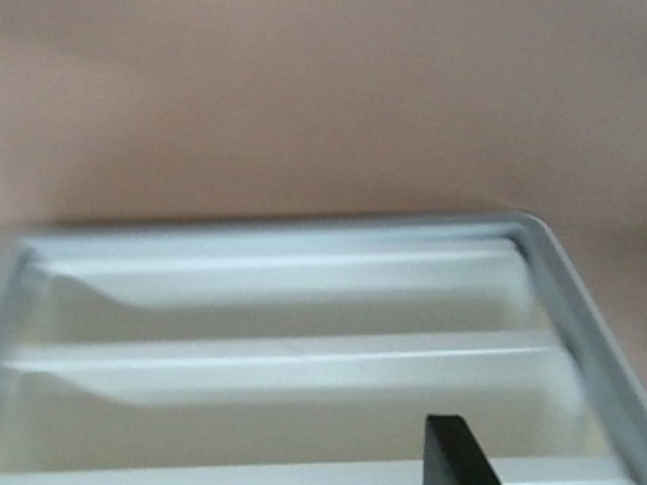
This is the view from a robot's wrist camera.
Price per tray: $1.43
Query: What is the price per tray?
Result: The price per tray is $1.43.
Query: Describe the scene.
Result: A pale tray-like object with long, empty compartments and a grey rim sits against a plain brownish surface. A dark gripper finger pokes in from the bottom edge.
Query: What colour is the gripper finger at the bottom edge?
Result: Black
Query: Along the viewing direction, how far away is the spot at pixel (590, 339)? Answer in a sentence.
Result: The estimated depth of the spot at pixel (590, 339) from the camera is 340 mm.
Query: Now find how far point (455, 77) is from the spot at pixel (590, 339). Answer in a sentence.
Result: The actual distance between the spot at pixel (590, 339) and point (455, 77) is close to 132 mm.
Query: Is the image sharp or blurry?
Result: Blurry and slightly grainy
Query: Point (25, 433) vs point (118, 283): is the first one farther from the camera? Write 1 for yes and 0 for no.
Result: 0
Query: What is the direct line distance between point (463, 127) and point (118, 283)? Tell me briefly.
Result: The estimated distance from point (118, 283) to point (463, 127) is 196 mm.
